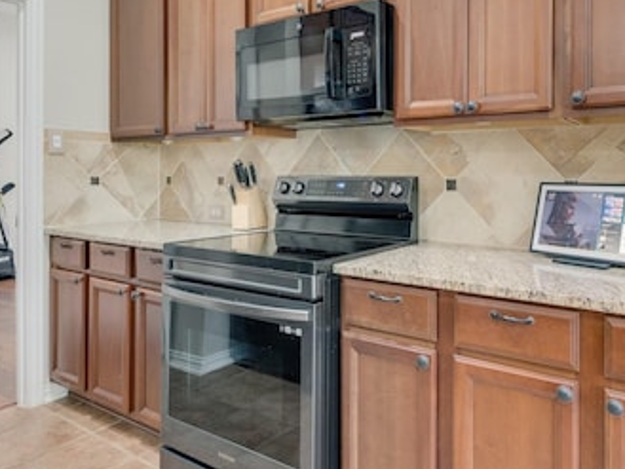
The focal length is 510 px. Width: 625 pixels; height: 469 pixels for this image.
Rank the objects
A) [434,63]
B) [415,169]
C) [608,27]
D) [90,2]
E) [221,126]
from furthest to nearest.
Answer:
[90,2] > [221,126] > [415,169] > [434,63] > [608,27]

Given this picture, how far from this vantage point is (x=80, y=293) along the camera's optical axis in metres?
2.74

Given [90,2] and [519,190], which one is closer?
[519,190]

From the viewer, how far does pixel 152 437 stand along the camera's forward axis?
2.58 metres

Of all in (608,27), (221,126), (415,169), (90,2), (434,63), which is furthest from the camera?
(90,2)

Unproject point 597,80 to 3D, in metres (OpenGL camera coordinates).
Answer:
(0.82, 0.44, -1.33)

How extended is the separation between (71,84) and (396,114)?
1992 mm

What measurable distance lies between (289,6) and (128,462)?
1.99 meters

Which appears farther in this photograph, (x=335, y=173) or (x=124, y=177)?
(x=124, y=177)

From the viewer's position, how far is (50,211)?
2926 mm

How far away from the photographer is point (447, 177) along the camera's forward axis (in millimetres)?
2002

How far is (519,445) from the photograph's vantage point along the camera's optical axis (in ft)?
4.33

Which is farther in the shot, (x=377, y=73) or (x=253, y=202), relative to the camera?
(x=253, y=202)

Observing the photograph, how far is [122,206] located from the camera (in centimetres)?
325

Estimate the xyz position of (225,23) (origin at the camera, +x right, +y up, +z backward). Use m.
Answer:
(-0.39, 1.00, -2.40)

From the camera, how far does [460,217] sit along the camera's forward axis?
1.97m

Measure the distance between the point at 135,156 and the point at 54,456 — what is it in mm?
1599

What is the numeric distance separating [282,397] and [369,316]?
41cm

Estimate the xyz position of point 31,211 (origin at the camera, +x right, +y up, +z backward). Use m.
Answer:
(-1.38, 0.14, -2.88)

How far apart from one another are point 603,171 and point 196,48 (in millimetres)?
1957

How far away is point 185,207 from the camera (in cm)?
317

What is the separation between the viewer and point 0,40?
20.2 ft

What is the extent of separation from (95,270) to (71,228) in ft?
1.17
